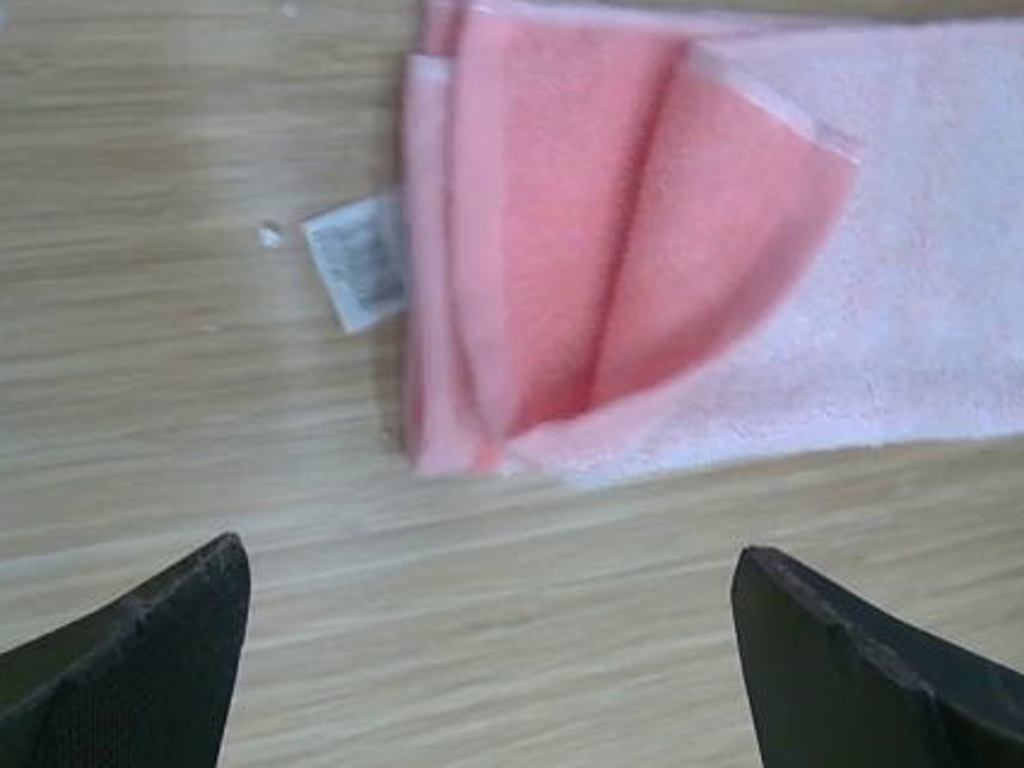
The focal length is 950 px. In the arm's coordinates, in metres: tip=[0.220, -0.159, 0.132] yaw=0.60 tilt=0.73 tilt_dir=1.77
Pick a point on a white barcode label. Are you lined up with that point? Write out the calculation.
White barcode label: pixel (360, 237)
Spot straight below the gripper: (357, 424)
Gap right in the image ≈ 0.001 m
Gap up in the image ≈ 0.050 m
Image right, in the arm's axes = (cos(yaw), sin(yaw)) = (cos(0.60), sin(0.60)) = (0.825, 0.565)
Image up, in the arm's axes = (-sin(yaw), cos(yaw)) = (-0.565, 0.825)
Move = gap right × image right + gap up × image up = 0.001 × (0.825, 0.565) + 0.050 × (-0.565, 0.825) = (-0.027, 0.042) m
Target = tip + move = (0.220, -0.159) + (-0.027, 0.042) = (0.193, -0.117) m
Length of the move = √((-0.027)² + 0.042²) = 0.050 m
Lined up (within 0.02 m)? 0.050 ≥ 0.02, so no
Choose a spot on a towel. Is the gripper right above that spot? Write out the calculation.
Towel: pixel (714, 237)
Spot straight below the gripper: (357, 424)
Gap right in the image ≈ 0.091 m
Gap up in the image ≈ 0.050 m
Image right, in the arm's axes = (cos(yaw), sin(yaw)) = (cos(0.60), sin(0.60)) = (0.825, 0.565)
Image up, in the arm's axes = (-sin(yaw), cos(yaw)) = (-0.565, 0.825)
Move = gap right × image right + gap up × image up = 0.091 × (0.825, 0.565) + 0.050 × (-0.565, 0.825) = (0.047, 0.093) m
Target = tip + move = (0.220, -0.159) + (0.047, 0.093) = (0.267, -0.066) m
Length of the move = √(0.047² + 0.093²) = 0.104 m
Lined up (within 0.02 m)? 0.104 ≥ 0.02, so no
